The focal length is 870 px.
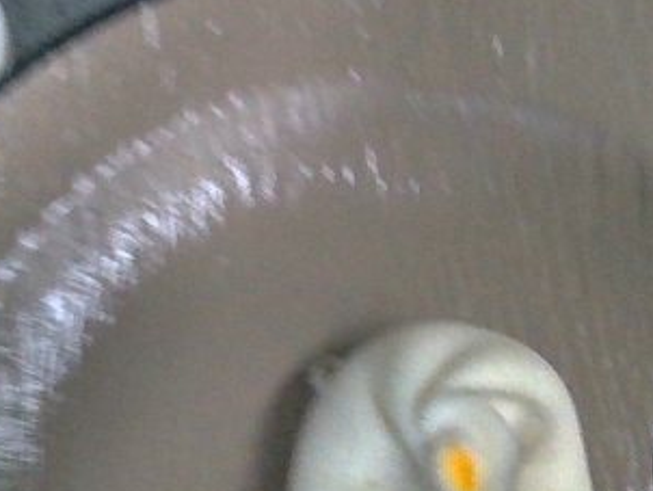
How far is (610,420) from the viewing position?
6.42 inches

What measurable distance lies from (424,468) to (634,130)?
78 mm

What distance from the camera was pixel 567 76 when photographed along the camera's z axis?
6.96 inches

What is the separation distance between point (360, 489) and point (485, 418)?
0.024 metres

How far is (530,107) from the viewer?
0.590ft

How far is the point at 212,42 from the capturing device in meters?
0.186

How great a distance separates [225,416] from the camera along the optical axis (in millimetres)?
174

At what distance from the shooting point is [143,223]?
0.186 m

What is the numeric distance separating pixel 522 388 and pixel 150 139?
0.094 meters

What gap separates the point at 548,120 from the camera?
7.04 inches

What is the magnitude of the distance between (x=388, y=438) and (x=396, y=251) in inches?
1.93

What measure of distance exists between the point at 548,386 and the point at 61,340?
9.7cm

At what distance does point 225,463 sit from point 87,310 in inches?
1.74

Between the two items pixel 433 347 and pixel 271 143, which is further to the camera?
pixel 271 143

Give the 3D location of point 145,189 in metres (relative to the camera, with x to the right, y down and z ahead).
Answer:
(-0.040, -0.012, 0.187)

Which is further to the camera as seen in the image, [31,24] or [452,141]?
[31,24]

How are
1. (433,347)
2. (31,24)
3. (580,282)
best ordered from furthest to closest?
(31,24) > (580,282) > (433,347)

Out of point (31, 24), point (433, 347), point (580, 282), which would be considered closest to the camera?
point (433, 347)

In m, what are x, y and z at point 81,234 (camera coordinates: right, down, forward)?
(-0.053, -0.002, 0.183)

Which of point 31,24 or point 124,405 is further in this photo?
point 31,24

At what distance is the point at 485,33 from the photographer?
18.1 cm

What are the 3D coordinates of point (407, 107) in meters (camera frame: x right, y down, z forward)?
(0.017, -0.029, 0.187)

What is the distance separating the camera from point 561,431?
0.474 ft
